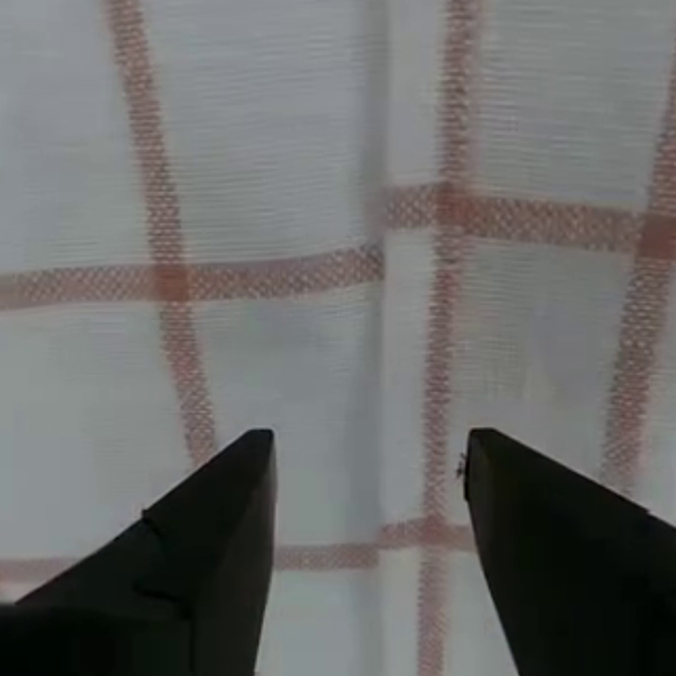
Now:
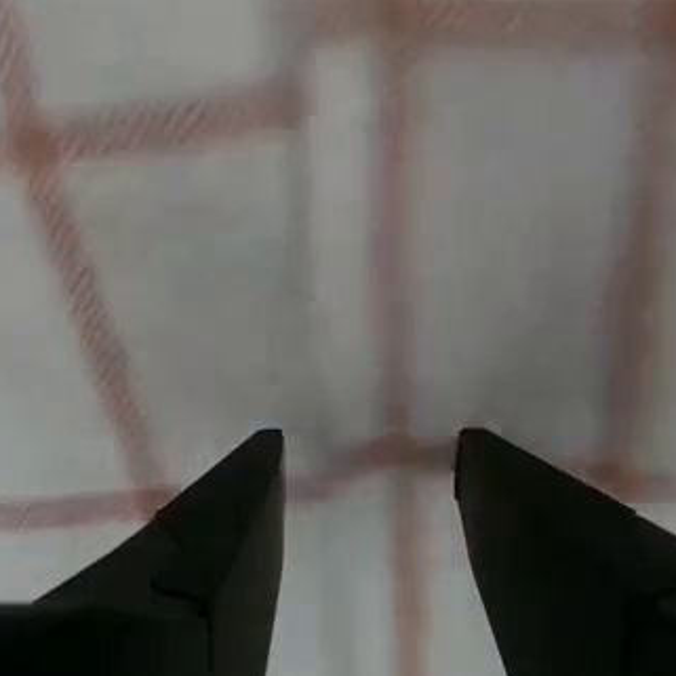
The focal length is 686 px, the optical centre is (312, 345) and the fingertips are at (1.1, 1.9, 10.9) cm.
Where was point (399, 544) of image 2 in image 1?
[429, 608]
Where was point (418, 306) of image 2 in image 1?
[457, 417]
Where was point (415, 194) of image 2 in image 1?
[461, 337]
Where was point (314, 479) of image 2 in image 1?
[366, 546]
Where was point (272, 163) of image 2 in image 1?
[352, 308]
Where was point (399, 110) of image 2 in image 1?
[453, 277]
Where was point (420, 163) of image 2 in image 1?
[466, 315]
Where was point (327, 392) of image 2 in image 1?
[381, 480]
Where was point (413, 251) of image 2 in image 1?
[457, 377]
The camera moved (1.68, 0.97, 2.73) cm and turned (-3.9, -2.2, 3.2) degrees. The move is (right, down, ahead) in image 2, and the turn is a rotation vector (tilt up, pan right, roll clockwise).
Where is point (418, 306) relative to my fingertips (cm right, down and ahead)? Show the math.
In image 1: (457, 417)
Lens distortion: small
With the camera's turn undone = (457, 417) rotated by (3.9, 2.2, -3.2) degrees = (487, 362)
Shift in x = 487 − 418 = 69 px
Pixels from centre = 487 − 312 = 175 px
Depth = (focal length × move right − pixels from centre × move ahead) / shift = (686 × 1.68 − 175 × 2.73) / 69 = (1152.48 − 477.75) / 69 = 674.73 / 69 = 9.8 cm
Right of the camera = (x − centre x) × depth / focal length = (418 − 312) × 9.8 / 686 = 1.5 cm
Down from the camera = (y − centre y) × depth / focal length = (306 − 345) × 9.8 / 686 = -0.6 cm
Offset = (right, down, depth) − fingertips = (1.5, -0.6, 9.8) − (1.1, 1.9, 10.9) = (0.4, -2.5, -1.1) cm
If I closed now, would that point be between the fingertips? no
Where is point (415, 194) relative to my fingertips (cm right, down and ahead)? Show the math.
In image 1: (461, 337)
Lens distortion: small
With the camera's turn undone = (461, 337) rotated by (3.9, 2.2, -3.2) degrees = (487, 281)
Shift in y = 281 − 194 = 87 px
Pixels from centre = 281 − 345 = -64 px
Depth = (focal length × move down − pixels from centre × move ahead) / shift = (686 × 0.97 − (-64) × 2.73) / 87 = (665.42 − (-174.72)) / 87 = 840.14 / 87 = 9.7 cm
Right of the camera = (x − centre x) × depth / focal length = (415 − 312) × 9.7 / 686 = 1.5 cm
Down from the camera = (y − centre y) × depth / focal length = (194 − 345) × 9.7 / 686 = -2.1 cm
Offset = (right, down, depth) − fingertips = (1.5, -2.1, 9.7) − (1.1, 1.9, 10.9) = (0.4, -4.0, -1.2) cm
If I closed now, would that point be between the fingertips? no
